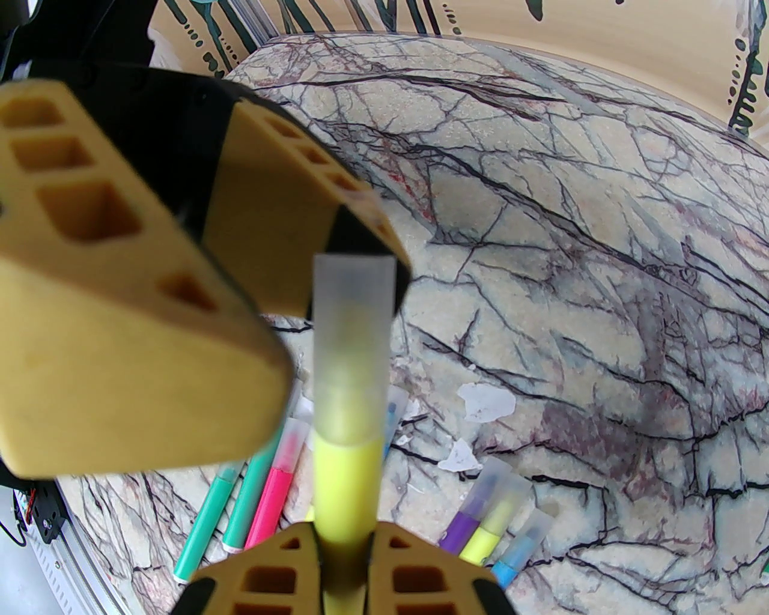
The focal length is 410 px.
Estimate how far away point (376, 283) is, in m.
0.07
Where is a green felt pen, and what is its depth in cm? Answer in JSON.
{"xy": [188, 562], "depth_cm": 23.1}
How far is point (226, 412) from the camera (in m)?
0.04
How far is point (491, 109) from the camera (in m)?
0.32
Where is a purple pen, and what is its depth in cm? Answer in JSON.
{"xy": [465, 522], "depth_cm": 19.0}
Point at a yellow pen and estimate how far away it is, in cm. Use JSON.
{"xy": [353, 289], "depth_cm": 7.4}
